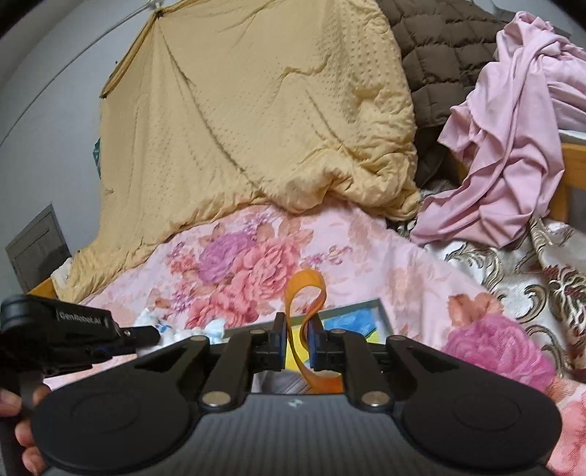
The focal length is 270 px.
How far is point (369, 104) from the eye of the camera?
21.35 inches

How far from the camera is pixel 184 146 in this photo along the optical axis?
0.75m

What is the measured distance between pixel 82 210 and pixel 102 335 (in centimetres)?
144.3

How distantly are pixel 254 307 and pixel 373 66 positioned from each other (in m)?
0.56

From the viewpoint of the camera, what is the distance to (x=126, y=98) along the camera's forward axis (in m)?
0.86

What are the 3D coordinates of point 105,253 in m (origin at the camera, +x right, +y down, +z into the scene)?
(-0.624, -0.004, 0.731)

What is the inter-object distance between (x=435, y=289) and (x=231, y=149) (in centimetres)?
64.0

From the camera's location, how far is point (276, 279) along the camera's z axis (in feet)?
1.64

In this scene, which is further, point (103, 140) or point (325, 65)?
point (103, 140)

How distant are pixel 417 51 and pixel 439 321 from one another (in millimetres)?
549

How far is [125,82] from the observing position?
0.85m

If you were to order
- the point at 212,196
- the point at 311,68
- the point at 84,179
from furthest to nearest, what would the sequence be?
the point at 84,179 → the point at 311,68 → the point at 212,196

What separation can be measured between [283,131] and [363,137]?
10.65 inches

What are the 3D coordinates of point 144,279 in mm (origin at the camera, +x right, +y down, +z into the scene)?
(-361, 59, 575)

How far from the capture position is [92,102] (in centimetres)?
90.8

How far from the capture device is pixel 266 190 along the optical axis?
0.60 meters

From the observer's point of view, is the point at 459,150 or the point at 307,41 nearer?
the point at 459,150

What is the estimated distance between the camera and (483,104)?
0.32 metres

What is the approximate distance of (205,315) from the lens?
0.47 meters

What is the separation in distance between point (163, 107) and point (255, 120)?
14.15 inches

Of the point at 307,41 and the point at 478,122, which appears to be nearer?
the point at 478,122

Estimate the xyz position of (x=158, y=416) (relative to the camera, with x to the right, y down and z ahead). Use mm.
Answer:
(-29, 34, 45)

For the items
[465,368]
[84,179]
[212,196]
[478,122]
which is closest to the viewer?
[465,368]
